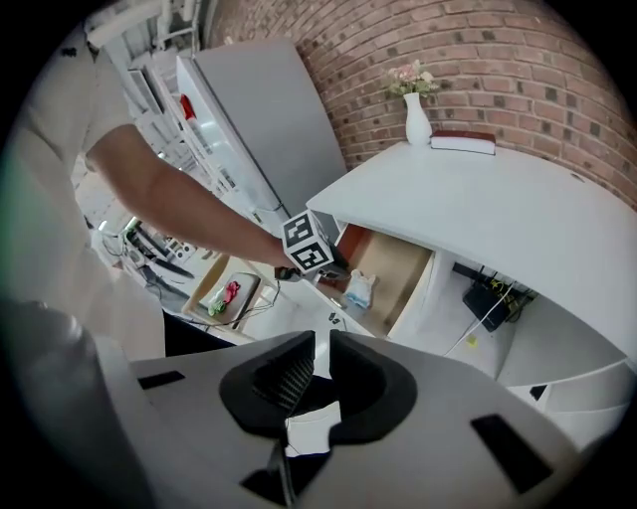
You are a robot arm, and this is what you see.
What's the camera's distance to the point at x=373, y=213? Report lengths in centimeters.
Approximately 28.9 cm.
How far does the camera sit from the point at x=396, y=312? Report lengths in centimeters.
I'd estimate 40.6 cm.
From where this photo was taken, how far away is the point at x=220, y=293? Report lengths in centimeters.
90.8 cm.
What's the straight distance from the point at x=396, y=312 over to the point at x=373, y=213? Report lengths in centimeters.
It comes to 31.0 cm.
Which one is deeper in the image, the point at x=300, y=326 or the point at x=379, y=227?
The point at x=300, y=326 sits farther back.
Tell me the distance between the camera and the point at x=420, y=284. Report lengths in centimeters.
Around 30.3 cm.
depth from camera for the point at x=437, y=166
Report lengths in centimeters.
32.1 cm from the camera.
